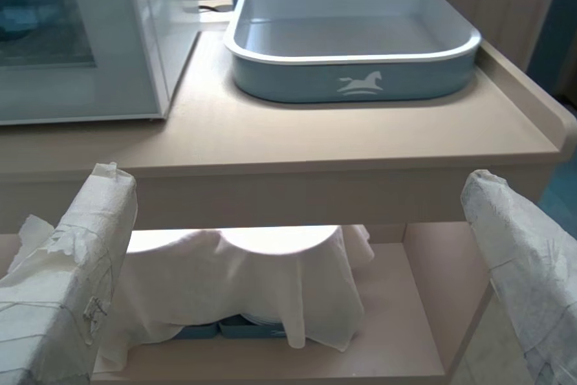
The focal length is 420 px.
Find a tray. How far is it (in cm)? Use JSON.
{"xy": [355, 44], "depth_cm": 69.1}
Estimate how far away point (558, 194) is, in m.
1.722
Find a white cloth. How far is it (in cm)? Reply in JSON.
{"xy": [202, 275], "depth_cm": 73.7}
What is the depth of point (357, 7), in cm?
77.1
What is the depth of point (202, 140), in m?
0.488
